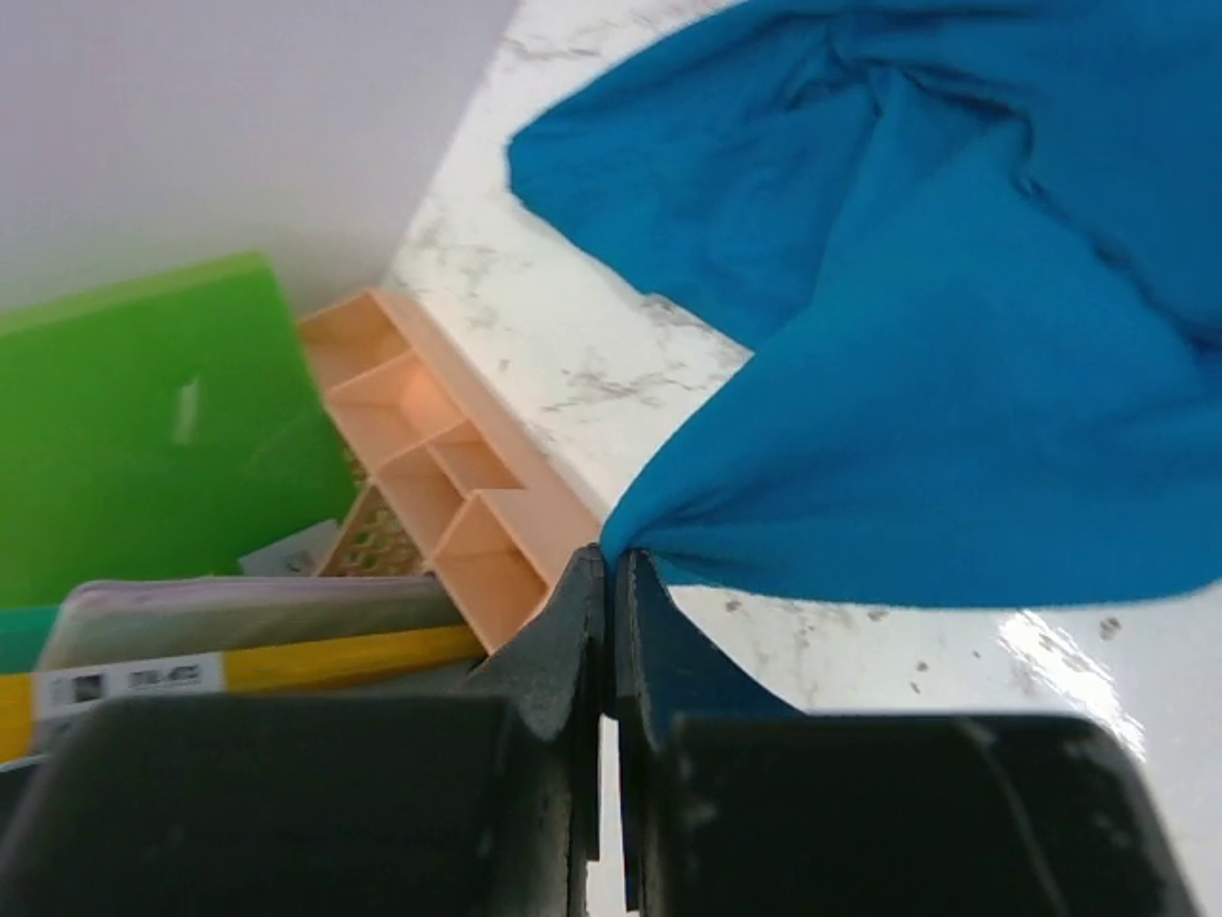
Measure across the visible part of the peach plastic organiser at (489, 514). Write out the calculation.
Physical size ≈ 14.6 cm
Edge pixels: (340, 534), (499, 403)
Apparent size = √((499 − 340)² + (534 − 403)²) = 206 px
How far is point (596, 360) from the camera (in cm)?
51.2
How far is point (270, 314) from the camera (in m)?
0.509
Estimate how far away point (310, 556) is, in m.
0.554
